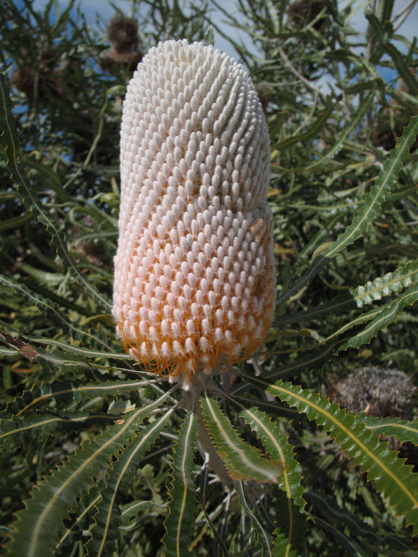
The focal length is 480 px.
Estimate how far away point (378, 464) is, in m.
0.167
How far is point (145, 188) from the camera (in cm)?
20.2
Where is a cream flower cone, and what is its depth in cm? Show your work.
Pixel: (194, 213)
Edge pixels: (191, 380), (194, 43)
Apparent span = √((194 - 191)² + (380 - 43)²) = 337 px
True span ≈ 14.0 cm
Distance from the camera = focal length × true span / apparent span = 480 × 14.0 / 337 = 19.9 cm
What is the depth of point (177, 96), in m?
0.201
